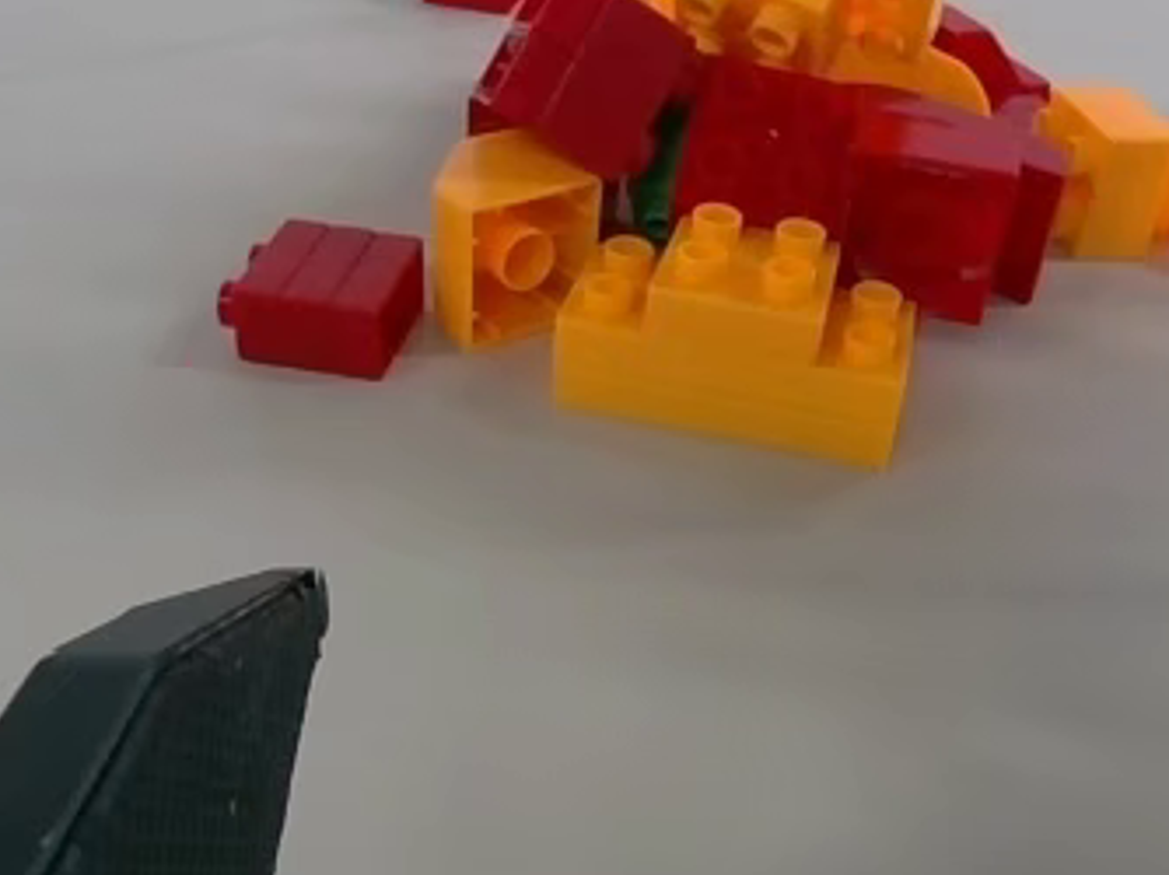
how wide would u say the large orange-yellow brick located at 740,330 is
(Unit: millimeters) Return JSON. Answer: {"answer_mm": 39}
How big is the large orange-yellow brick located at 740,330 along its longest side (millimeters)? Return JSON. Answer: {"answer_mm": 61}
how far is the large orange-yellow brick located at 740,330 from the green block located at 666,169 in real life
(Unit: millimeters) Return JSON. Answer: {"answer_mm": 48}
